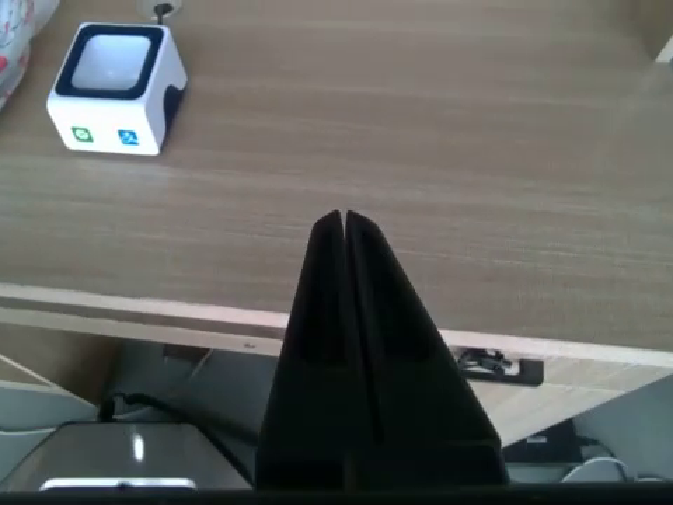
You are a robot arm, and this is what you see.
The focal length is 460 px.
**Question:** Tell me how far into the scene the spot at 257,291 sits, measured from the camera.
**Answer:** 36.9 cm

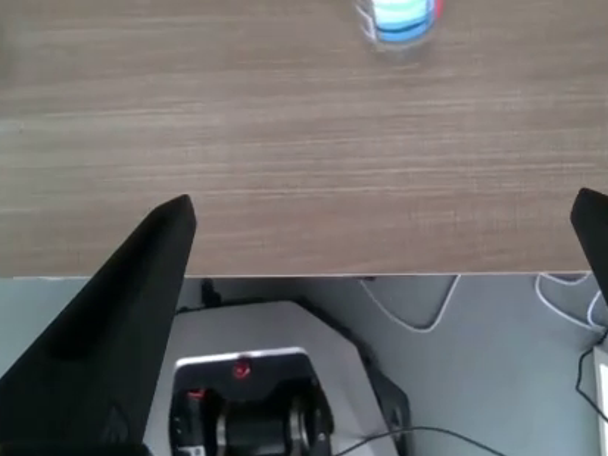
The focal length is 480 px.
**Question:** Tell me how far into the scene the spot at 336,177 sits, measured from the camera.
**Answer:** 36.8 cm

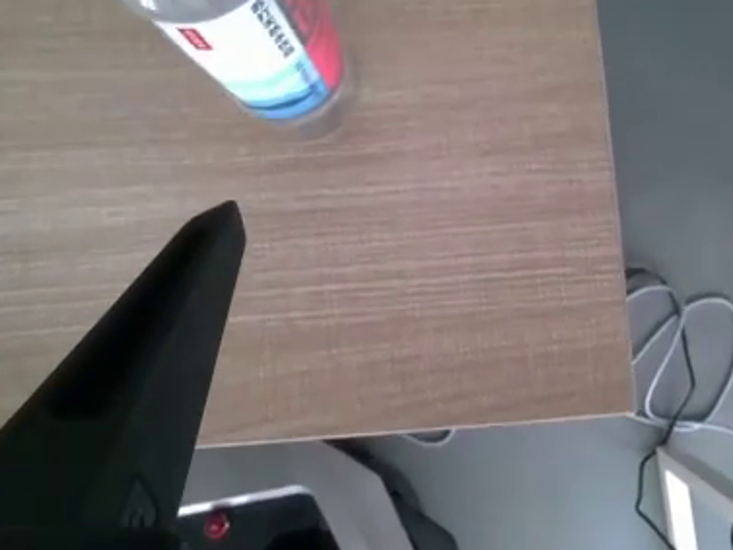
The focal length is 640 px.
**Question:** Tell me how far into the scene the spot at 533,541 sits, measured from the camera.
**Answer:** 104.6 cm

